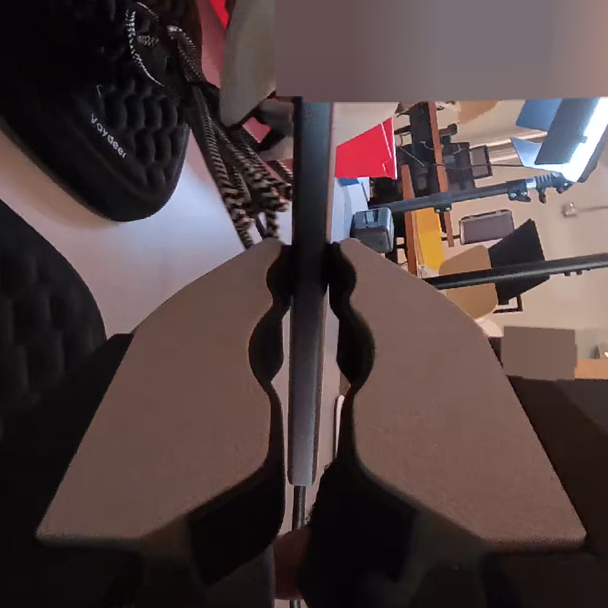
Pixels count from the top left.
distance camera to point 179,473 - 0.073 metres.
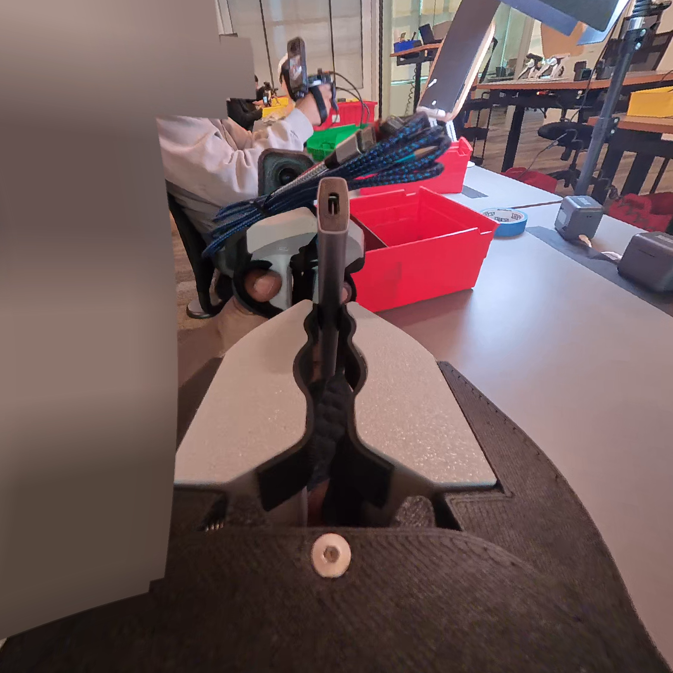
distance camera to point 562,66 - 2.415 metres.
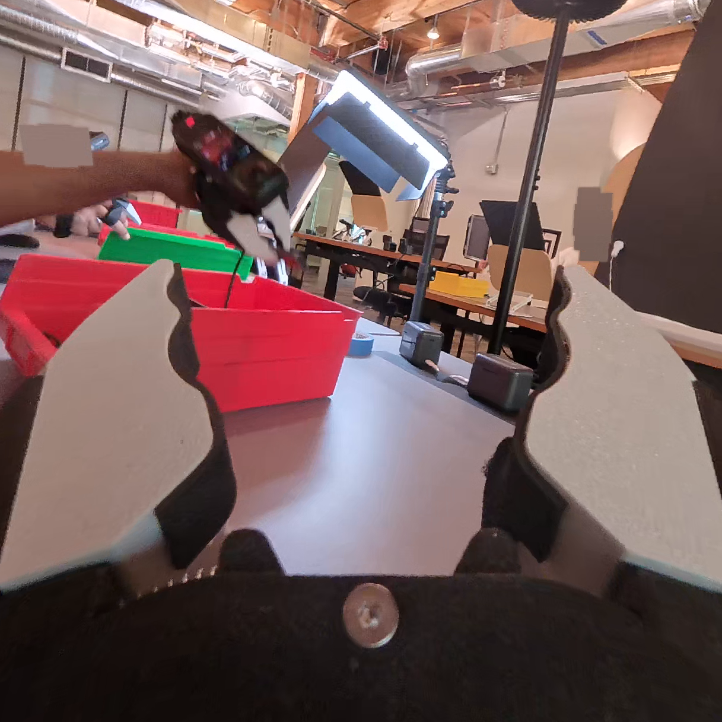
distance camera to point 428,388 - 0.673 metres.
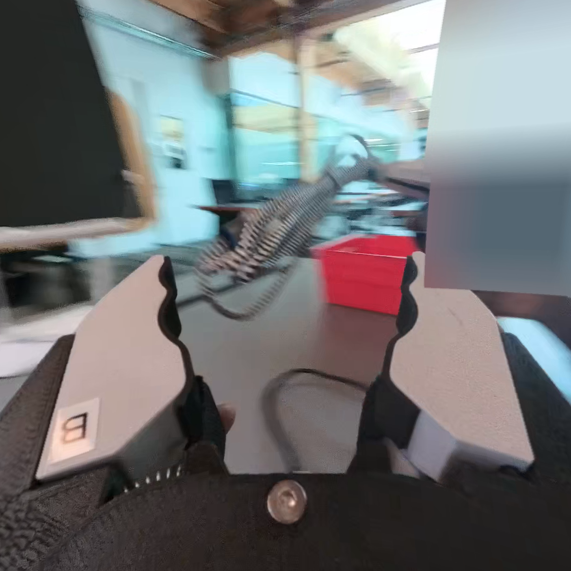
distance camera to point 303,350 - 0.436 metres.
